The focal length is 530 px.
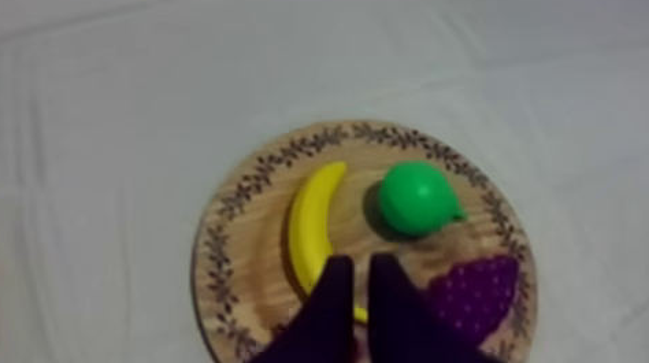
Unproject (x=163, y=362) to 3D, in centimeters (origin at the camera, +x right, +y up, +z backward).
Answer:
(-13.6, -15.1, -41.2)

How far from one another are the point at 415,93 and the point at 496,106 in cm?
10.7

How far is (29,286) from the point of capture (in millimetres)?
418

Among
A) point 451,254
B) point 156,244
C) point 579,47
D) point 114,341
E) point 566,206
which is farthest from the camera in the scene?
point 579,47

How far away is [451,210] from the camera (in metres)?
0.482

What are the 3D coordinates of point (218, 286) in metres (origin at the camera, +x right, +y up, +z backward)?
(-0.091, -0.090, -0.443)

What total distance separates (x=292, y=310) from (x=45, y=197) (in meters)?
0.260

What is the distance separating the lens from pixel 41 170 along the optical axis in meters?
0.473

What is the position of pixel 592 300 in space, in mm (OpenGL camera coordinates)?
(285, -129, -505)

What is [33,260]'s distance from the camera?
430 millimetres

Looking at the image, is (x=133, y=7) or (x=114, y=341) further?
(x=133, y=7)

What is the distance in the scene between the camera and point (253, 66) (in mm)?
582

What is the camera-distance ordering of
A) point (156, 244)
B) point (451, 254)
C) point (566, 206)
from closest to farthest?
point (156, 244)
point (451, 254)
point (566, 206)

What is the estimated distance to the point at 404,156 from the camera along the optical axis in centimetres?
54.5

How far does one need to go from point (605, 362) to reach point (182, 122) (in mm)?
505

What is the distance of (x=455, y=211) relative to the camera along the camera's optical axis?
1.622ft

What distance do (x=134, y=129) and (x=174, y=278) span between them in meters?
0.164

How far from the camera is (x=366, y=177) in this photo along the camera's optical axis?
20.95 inches

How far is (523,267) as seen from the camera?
501 mm

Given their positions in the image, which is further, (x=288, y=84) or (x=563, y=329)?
(x=288, y=84)

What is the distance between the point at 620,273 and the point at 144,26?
0.622 meters

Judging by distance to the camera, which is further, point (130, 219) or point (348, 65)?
point (348, 65)

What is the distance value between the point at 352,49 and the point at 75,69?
12.85 inches
